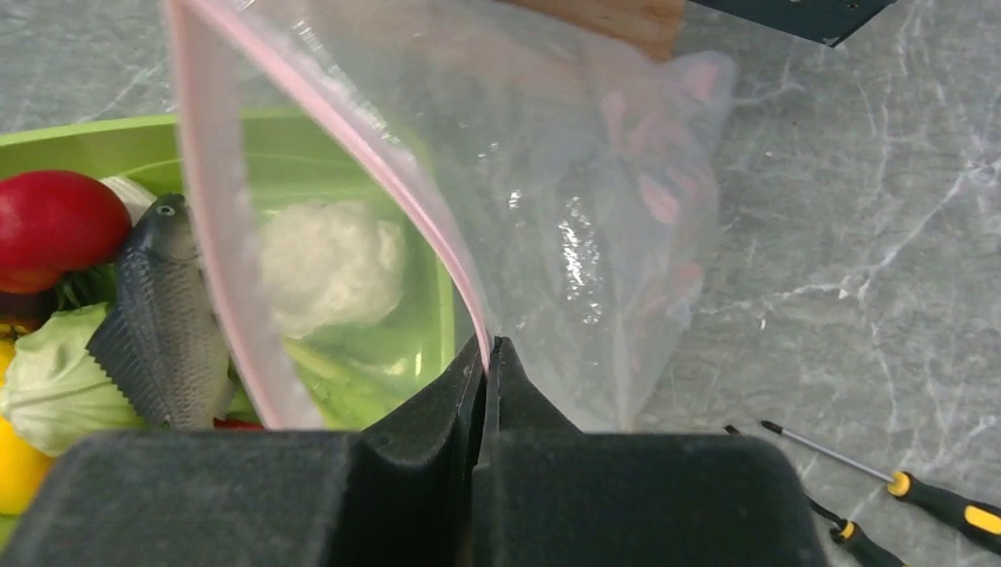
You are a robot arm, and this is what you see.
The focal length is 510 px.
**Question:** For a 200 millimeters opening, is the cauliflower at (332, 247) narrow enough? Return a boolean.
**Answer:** True

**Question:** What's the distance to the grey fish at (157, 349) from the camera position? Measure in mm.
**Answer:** 314

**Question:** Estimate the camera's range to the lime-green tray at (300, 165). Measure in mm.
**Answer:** 404

